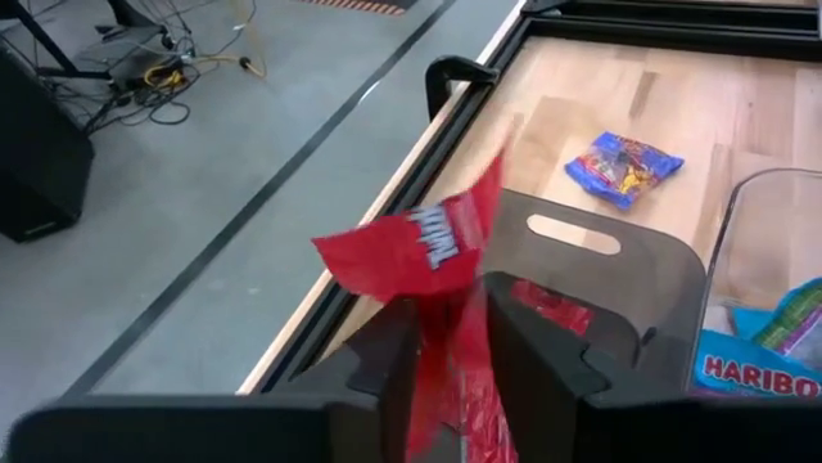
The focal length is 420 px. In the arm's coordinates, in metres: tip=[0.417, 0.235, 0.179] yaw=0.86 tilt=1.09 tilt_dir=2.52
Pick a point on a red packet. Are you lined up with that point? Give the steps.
Red packet: pixel (418, 245)
Where the gripper would land, going straight down: (453, 308)
Offset right in the picture: about -0.005 m
Offset up in the picture: about 0.005 m
Picture right, in the arm's axes = (cos(yaw), sin(yaw)) = (cos(0.86), sin(0.86)) = (0.652, 0.758)
Picture up, in the arm's axes = (-sin(yaw), cos(yaw)) = (-0.758, 0.652)
Move = offset right * picture right + offset up * picture up = -0.005 * (0.652, 0.758) + 0.005 * (-0.758, 0.652) = (-0.007, -0.001) m
Target = tip + move = (0.417, 0.235) + (-0.007, -0.001) = (0.410, 0.234) m
Length of the move = sqrt((-0.007)^2 + (-0.001)^2) = 0.007 m
Lined up (within 0.02 m)? 0.007 < 0.02, so yes
